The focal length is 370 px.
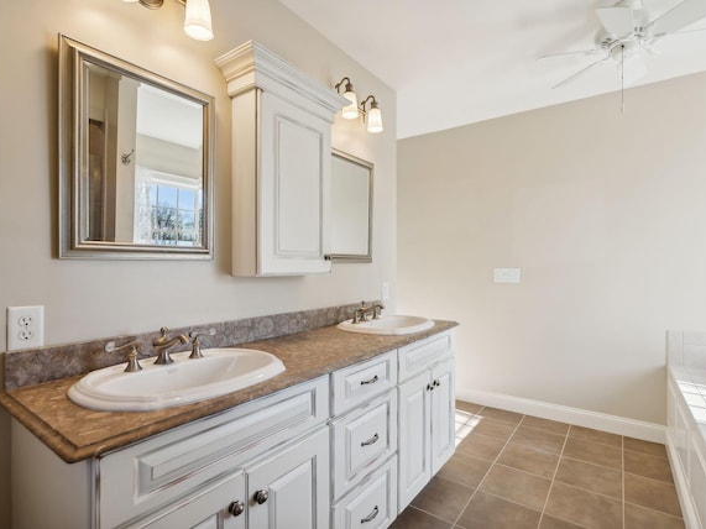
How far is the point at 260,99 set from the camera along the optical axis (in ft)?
4.88

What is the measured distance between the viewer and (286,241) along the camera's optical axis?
1.63 m

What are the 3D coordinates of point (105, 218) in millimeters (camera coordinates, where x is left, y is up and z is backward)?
(780, 147, -1199)

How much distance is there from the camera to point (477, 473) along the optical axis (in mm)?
2151

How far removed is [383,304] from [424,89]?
1553 millimetres

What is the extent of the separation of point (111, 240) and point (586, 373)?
122 inches

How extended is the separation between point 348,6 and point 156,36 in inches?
36.8

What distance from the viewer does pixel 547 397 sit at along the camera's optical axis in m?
2.89

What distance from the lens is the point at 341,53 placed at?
84.0 inches

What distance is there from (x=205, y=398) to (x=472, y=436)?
2.29 m

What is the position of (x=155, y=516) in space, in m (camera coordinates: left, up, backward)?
(0.43, -0.54, -0.81)

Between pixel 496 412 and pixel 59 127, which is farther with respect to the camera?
pixel 496 412

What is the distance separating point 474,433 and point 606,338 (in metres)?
1.21

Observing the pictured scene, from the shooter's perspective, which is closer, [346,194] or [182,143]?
[182,143]

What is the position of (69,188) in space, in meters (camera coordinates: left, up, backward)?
(0.83, 0.23, -1.12)

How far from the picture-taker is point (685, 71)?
7.62 feet

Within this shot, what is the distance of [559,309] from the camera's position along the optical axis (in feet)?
9.28

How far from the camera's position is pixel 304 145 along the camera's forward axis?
5.61ft

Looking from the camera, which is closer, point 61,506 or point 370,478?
point 61,506

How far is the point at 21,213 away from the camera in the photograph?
1.06 meters

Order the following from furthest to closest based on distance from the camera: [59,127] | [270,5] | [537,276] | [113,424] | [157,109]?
[537,276] > [270,5] > [157,109] > [59,127] > [113,424]

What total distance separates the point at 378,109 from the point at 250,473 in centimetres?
199

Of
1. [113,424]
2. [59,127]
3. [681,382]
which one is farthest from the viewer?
[681,382]
